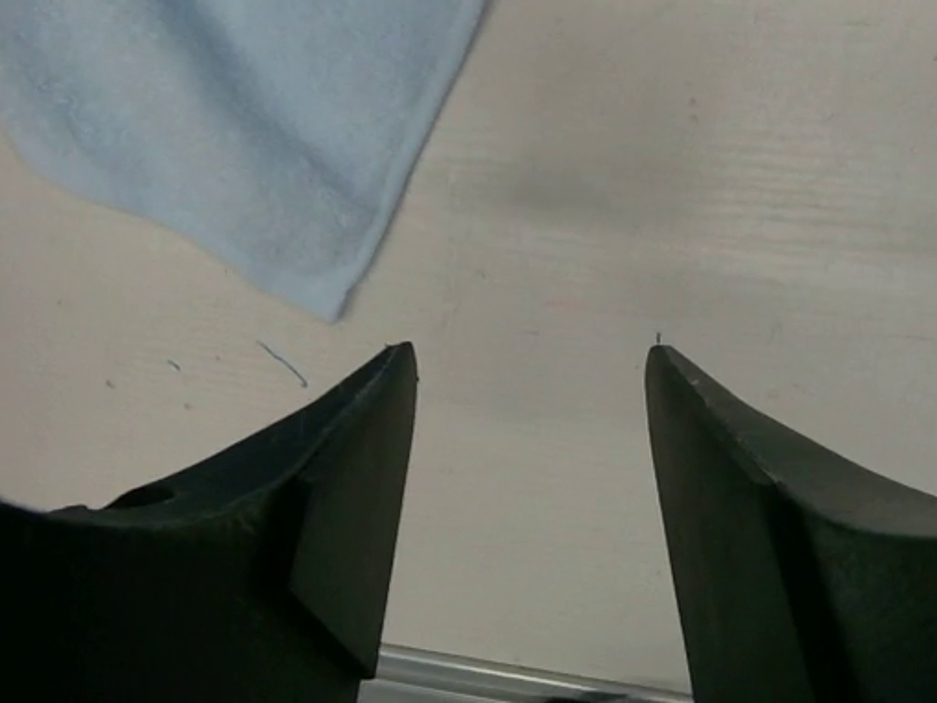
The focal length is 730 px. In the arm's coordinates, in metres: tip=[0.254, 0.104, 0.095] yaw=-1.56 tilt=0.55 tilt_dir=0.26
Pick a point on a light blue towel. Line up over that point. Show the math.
Light blue towel: at (213, 15)
Where the gripper would land: (573, 237)
Error right in the image ≈ -0.110 m
Error up in the image ≈ 0.066 m
Image right, in the arm's axes = (cos(yaw), sin(yaw)) = (cos(-1.56), sin(-1.56)) = (0.011, -1.000)
Image up, in the arm's axes = (-sin(yaw), cos(yaw)) = (1.000, 0.011)
Move = error right * image right + error up * image up = -0.110 * (0.011, -1.000) + 0.066 * (1.000, 0.011) = (0.065, 0.111) m
Goal = tip + move = (0.254, 0.104) + (0.065, 0.111) = (0.319, 0.215) m
Length of the move = sqrt(0.065^2 + 0.111^2) = 0.129 m
Lined up to begin with (within 0.02 m)? 0.129 >= 0.02, so no
